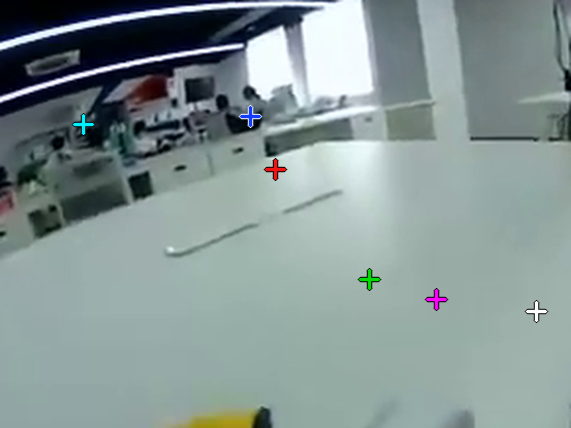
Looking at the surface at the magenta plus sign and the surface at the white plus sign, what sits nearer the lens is the surface at the white plus sign.
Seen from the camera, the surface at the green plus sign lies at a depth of 1.1 feet.
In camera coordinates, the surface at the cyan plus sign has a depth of 18.9 feet.
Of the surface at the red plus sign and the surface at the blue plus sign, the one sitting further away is the surface at the blue plus sign.
